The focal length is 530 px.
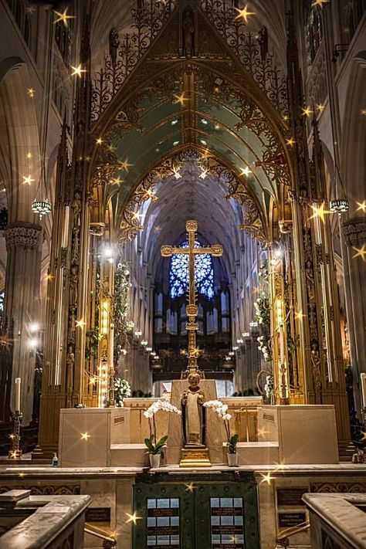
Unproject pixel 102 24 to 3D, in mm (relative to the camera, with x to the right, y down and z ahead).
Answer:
(-2697, -8363, 17688)

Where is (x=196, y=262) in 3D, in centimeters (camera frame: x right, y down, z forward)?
(102, -93, 4003)

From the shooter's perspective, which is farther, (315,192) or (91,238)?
(91,238)

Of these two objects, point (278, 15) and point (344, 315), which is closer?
point (278, 15)

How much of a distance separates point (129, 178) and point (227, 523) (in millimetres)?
7287

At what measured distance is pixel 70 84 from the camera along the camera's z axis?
1653cm

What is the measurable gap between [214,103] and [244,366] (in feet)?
72.0

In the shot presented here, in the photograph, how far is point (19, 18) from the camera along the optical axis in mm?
12383

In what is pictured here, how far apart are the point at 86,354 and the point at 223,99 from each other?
521 centimetres

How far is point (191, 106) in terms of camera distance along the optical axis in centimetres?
993

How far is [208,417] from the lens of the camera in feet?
23.3

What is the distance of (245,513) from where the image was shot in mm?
5477

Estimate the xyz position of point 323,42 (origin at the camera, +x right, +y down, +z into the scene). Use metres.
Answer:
(3.79, -6.22, 14.22)

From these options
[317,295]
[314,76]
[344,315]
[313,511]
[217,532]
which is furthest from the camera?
[344,315]

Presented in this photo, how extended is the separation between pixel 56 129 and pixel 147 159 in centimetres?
553

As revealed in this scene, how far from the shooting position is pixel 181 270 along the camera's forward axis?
133ft

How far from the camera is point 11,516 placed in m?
3.32

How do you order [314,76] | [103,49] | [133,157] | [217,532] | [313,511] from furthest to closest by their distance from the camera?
[103,49], [314,76], [133,157], [217,532], [313,511]

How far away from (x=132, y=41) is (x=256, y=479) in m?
7.32

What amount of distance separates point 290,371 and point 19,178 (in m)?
8.49

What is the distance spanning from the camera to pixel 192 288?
7895 mm

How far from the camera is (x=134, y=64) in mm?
8836

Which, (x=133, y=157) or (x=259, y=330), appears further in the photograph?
(x=259, y=330)
